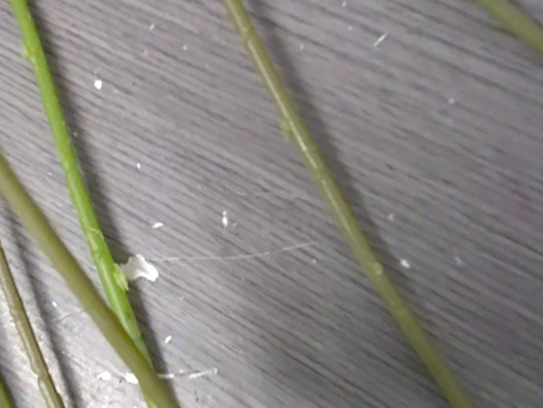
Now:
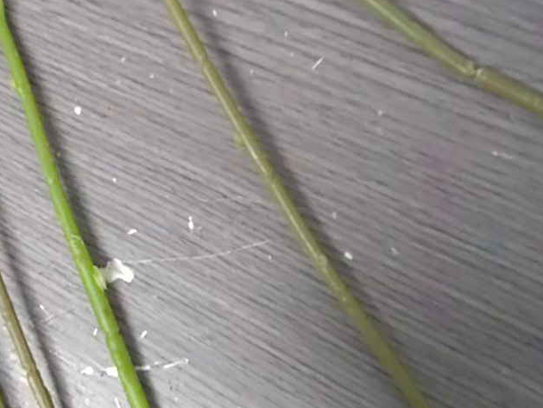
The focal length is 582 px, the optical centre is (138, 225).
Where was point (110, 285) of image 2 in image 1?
[131, 284]
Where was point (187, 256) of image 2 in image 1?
[220, 255]
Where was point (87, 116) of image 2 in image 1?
[109, 91]
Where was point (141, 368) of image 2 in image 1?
[164, 377]
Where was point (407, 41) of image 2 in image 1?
[488, 18]
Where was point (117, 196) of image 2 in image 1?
[142, 185]
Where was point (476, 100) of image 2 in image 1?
out of view
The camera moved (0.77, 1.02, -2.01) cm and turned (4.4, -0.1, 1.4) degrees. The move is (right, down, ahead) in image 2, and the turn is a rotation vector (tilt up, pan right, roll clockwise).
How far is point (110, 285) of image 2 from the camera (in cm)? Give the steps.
Same point in image 1: (131, 284)
Lens distortion: small
Corrected for the turn = (131, 284) rotated by (-4.4, 0.1, -1.4) degrees = (134, 330)
Shift in y = 330 - 285 = 45 px
Pixels from centre = 330 - 225 = 105 px
Depth = (focal length × move down - pixels from centre × move ahead) / shift = (582 × 1.02 - 105 × (-2.01)) / 45 = (593.64 - (-211.05)) / 45 = 804.69 / 45 = 17.9 cm
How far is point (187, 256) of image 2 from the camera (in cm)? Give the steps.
Same point in image 1: (220, 255)
Lens distortion: small
Corrected for the turn = (220, 255) rotated by (-4.4, 0.1, -1.4) degrees = (223, 298)
Shift in y = 298 - 256 = 42 px
Pixels from centre = 298 - 225 = 73 px
Depth = (focal length × move down - pixels from centre × move ahead) / shift = (582 × 1.02 - 73 × (-2.01)) / 42 = (593.64 - (-146.73)) / 42 = 740.37 / 42 = 17.6 cm
